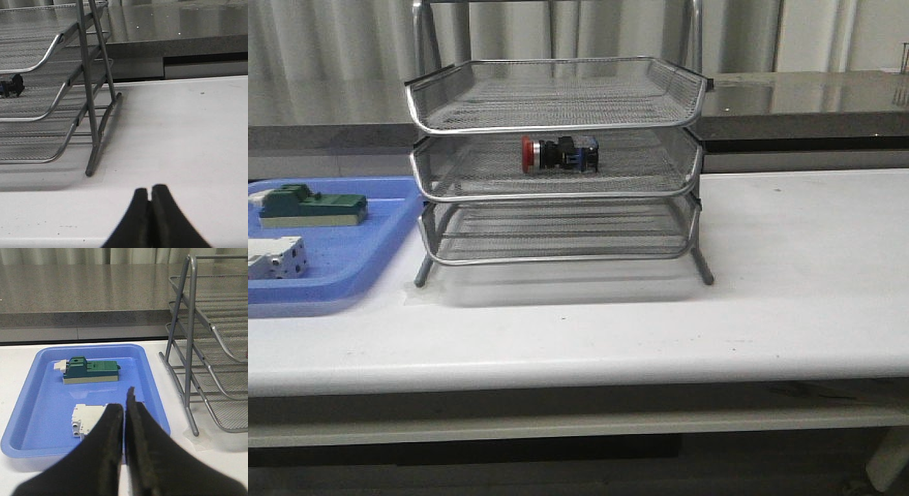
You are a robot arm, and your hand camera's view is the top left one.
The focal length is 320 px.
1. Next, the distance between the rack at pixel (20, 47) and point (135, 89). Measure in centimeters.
About 28.8 cm
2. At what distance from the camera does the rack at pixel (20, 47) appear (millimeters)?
About 486 mm
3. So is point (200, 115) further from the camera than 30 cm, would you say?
Yes
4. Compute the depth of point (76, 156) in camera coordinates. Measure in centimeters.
About 50.0 cm
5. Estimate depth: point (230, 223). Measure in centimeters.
About 34.3 cm
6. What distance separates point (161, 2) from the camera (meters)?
About 1.268 m
